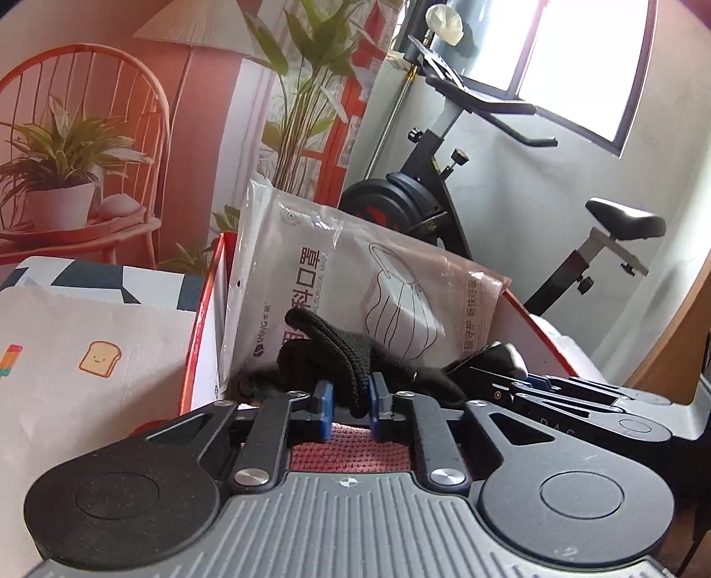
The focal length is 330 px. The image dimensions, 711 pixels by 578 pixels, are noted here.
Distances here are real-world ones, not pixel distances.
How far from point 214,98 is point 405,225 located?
724mm

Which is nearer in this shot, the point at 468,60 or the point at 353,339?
the point at 353,339

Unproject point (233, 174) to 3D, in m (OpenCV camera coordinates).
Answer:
(-0.248, -0.269, 0.649)

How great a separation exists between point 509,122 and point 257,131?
3.004 ft

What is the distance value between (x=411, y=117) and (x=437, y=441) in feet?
4.699

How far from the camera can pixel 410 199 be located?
1041 millimetres

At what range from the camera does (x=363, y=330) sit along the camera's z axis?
0.274 m

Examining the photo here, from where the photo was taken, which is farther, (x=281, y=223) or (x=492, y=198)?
(x=492, y=198)

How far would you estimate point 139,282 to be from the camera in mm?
376

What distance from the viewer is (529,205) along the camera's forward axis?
3.360 feet

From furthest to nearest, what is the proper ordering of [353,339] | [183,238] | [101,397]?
[183,238]
[101,397]
[353,339]

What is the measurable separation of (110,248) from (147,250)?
3.51 inches

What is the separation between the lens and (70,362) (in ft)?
0.783

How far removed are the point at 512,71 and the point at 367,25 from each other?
826mm

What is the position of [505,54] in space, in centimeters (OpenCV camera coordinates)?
(67.2, -105.6, 102.3)

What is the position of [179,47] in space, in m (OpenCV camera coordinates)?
(-0.293, -0.435, 0.393)

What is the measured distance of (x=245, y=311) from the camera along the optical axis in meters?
0.241

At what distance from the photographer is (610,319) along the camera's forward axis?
2.901 feet

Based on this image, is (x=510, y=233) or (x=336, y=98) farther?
(x=510, y=233)

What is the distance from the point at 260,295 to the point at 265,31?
0.575 meters

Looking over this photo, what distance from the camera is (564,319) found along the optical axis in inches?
39.86

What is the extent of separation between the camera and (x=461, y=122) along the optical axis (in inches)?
44.02

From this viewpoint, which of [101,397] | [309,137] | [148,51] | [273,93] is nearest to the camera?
[101,397]
